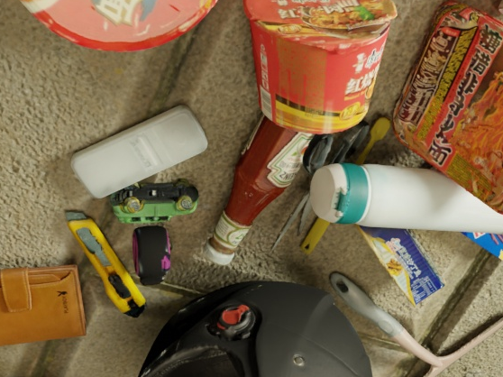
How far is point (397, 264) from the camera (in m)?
0.92
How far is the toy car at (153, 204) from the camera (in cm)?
86.9
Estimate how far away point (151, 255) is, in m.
0.87
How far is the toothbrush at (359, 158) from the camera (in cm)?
92.0
